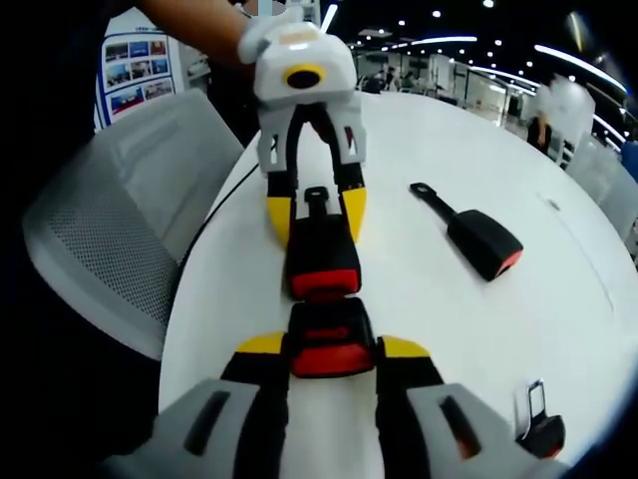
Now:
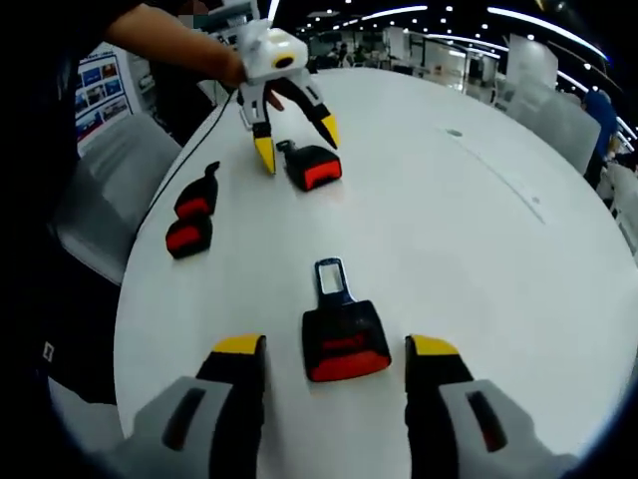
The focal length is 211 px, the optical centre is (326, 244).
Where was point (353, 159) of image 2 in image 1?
hidden
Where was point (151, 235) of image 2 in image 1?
[215, 291]
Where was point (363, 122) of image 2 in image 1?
[483, 177]
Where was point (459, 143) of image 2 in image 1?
[559, 220]
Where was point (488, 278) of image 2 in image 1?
out of view
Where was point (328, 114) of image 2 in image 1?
moved
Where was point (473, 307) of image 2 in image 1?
out of view
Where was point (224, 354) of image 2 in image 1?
on the gripper
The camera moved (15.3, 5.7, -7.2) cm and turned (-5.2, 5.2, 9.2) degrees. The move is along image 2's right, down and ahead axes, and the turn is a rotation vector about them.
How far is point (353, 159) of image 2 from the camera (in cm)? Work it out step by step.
In image 1: hidden, so can't triangulate
Depth ~ 27.1 cm
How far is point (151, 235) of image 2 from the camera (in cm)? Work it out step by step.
In image 1: (215, 291)
Lens distortion: too large to triangulate
Depth ~ 23.0 cm
